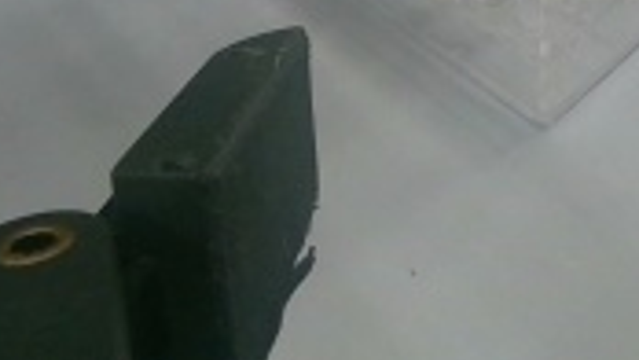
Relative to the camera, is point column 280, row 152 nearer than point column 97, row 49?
yes
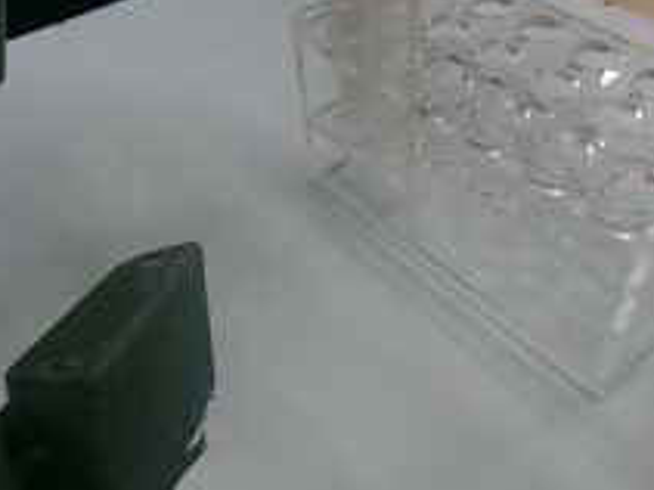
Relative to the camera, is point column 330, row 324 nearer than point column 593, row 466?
no
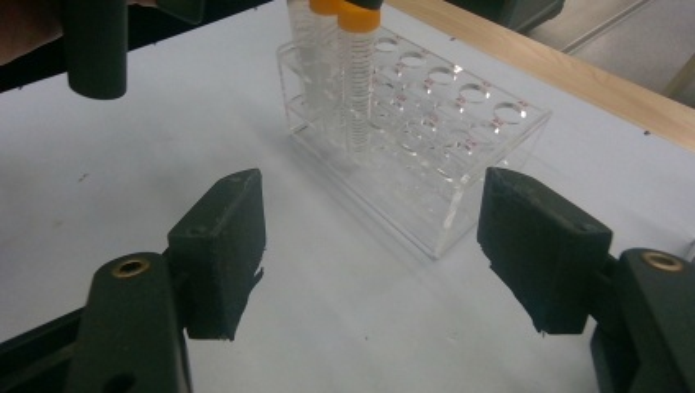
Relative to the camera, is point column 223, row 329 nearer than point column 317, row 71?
yes
